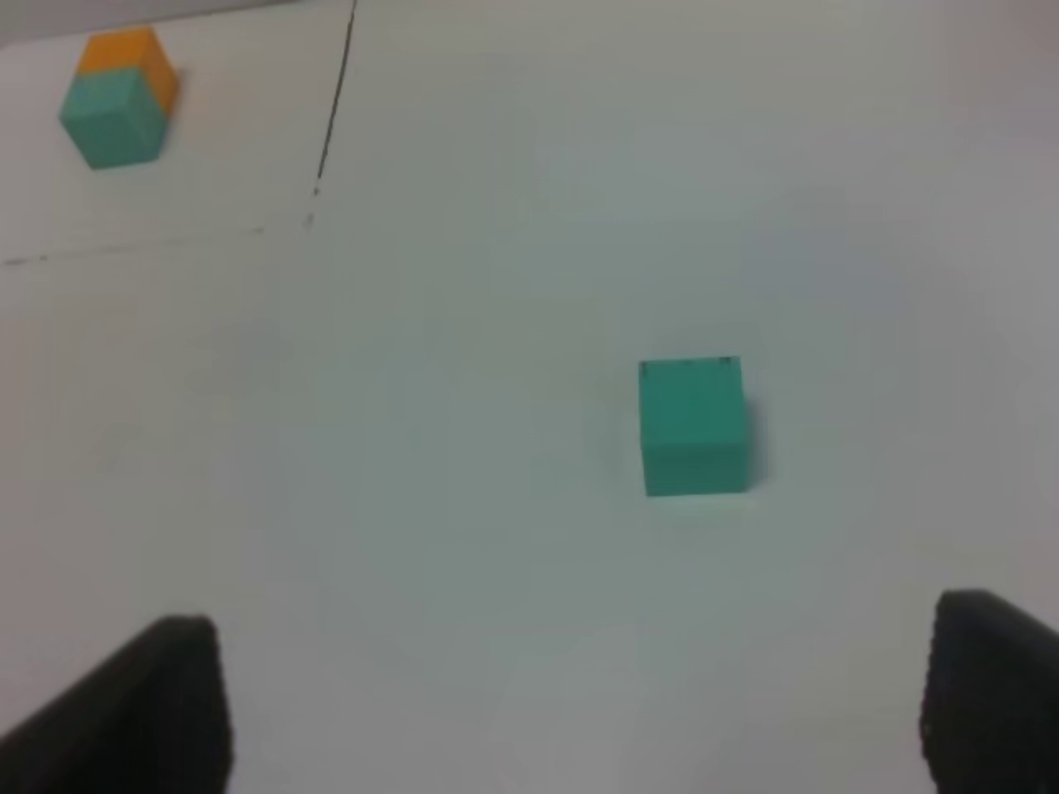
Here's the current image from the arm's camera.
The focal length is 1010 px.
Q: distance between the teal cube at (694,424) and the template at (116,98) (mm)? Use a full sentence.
The vector from the teal cube to the template has a length of 384 millimeters.

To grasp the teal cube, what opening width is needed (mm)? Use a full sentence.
To fit around the teal cube, the fingers should spread 42 millimeters.

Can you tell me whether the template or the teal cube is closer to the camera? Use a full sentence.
Out of the template and the teal cube, closest to the camera is the teal cube.

